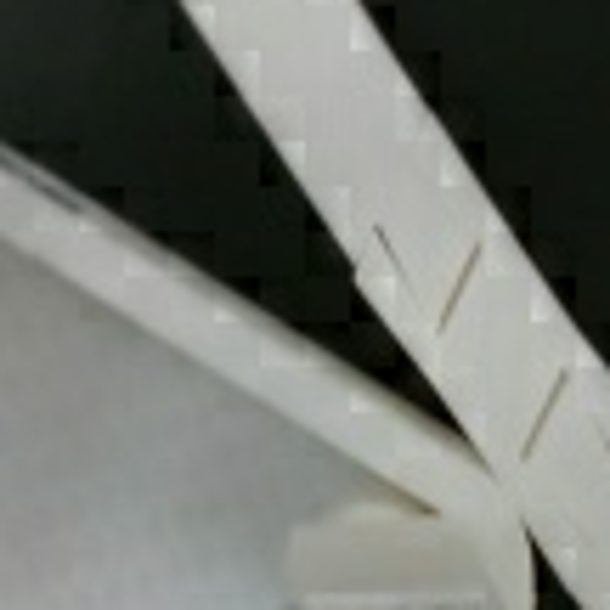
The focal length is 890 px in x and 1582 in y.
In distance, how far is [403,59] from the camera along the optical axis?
7.20 inches

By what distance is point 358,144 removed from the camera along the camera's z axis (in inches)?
6.17

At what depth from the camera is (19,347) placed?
0.629ft

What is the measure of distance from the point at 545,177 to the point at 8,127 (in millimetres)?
111

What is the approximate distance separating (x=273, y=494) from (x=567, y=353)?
0.065 meters

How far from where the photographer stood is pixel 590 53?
0.588ft

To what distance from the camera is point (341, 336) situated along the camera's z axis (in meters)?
0.184

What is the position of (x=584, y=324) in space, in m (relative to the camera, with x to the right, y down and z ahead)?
(0.058, 0.002, 0.181)

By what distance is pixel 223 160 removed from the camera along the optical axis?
18.7 cm

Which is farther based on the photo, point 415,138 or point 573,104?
point 573,104

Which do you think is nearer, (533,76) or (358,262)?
(358,262)

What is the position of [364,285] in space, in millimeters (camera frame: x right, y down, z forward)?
(11, -2, 158)

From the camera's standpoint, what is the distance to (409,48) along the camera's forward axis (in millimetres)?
183

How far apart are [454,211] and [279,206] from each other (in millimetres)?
44

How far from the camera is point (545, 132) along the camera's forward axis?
0.592 feet

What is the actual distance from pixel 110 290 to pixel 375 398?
1.96 inches

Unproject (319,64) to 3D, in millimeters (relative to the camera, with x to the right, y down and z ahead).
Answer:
(3, -23, 157)

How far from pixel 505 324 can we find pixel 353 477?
0.141 ft

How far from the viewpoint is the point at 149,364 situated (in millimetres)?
189

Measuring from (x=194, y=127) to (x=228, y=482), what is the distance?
0.042m

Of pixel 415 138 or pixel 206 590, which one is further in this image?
pixel 206 590
